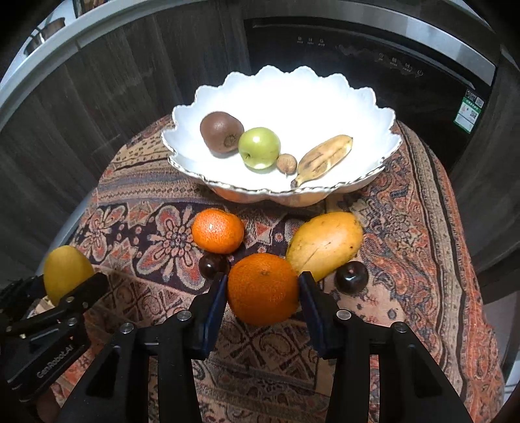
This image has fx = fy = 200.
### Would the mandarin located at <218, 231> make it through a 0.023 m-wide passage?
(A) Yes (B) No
(B)

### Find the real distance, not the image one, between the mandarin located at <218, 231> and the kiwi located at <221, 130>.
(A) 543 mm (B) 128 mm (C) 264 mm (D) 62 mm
(B)

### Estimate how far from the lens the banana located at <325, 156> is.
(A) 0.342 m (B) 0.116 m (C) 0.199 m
(C)

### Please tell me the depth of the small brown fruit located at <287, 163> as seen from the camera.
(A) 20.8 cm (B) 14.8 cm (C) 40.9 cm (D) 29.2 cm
(A)

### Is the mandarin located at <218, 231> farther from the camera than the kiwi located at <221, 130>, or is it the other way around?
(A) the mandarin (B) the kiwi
(B)

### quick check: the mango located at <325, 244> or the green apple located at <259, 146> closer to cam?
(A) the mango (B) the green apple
(A)

